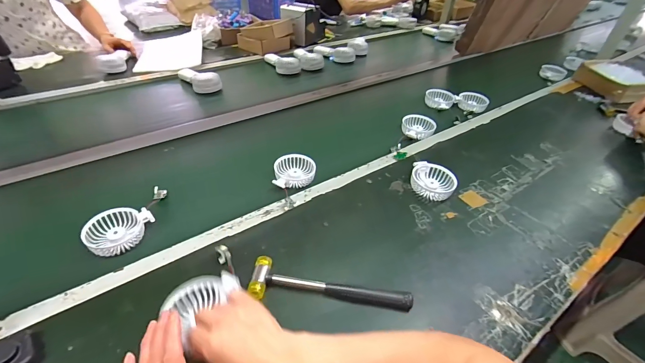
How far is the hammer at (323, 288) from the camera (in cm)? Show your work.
Edge pixels: (252, 270), (409, 311)
Physical size across the view ≈ 24.4 cm
Apparent size = √((409 - 252)² + (311 - 270)²) = 162 px
Focal length ≈ 320 px
Depth = focal length · physical size / apparent size = 320 · 24.4 / 162 = 48.2 cm
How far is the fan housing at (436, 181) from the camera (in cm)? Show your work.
Edge pixels: (410, 181), (457, 181)
Physical size across the view ≈ 10.2 cm
Apparent size = 457 - 410 = 47 px
Depth = focal length · physical size / apparent size = 320 · 10.2 / 47 = 69.4 cm
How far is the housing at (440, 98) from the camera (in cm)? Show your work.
Edge pixels: (424, 95), (456, 101)
Physical size across the view ≈ 10.5 cm
Apparent size = √((456 - 424)² + (101 - 95)²) = 33 px
Depth = focal length · physical size / apparent size = 320 · 10.5 / 33 = 101.8 cm
